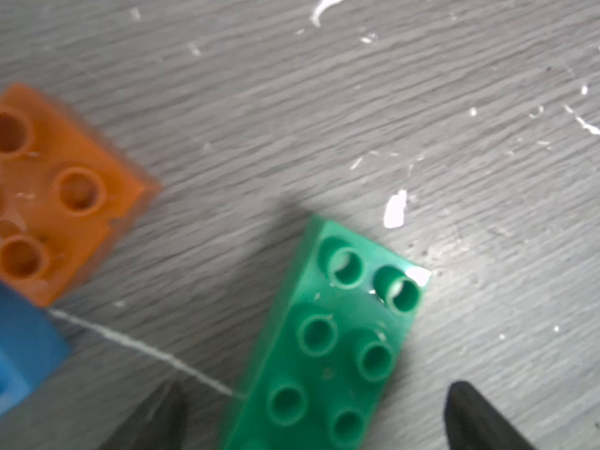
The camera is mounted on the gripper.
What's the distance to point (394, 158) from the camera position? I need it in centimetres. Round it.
10 centimetres
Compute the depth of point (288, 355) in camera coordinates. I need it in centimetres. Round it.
8 centimetres
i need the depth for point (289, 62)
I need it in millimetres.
96 millimetres
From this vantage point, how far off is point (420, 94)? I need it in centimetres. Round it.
10 centimetres
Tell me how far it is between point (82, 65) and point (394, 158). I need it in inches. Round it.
3 inches
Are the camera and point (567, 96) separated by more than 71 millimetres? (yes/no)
yes
